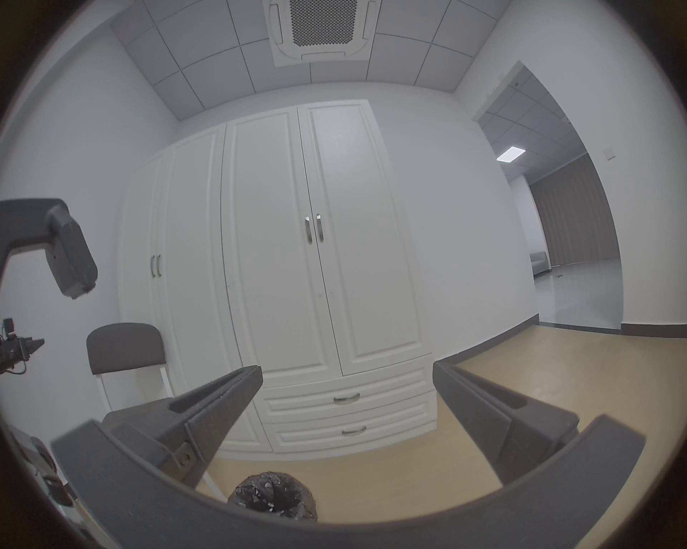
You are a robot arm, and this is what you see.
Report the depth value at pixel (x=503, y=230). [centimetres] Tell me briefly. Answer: The camera is 142.1cm from pixel (x=503, y=230).
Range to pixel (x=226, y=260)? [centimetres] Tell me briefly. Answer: Somewhere near 68.3cm.
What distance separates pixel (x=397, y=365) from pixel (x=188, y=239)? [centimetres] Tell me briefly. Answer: Straight line: 106.2cm.
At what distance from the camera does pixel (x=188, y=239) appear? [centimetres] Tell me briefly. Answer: It's roughly 67.4cm from the lens.
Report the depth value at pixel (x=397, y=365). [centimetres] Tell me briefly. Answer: About 70.3cm.
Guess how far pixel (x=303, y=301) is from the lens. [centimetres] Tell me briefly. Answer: Around 69.7cm.
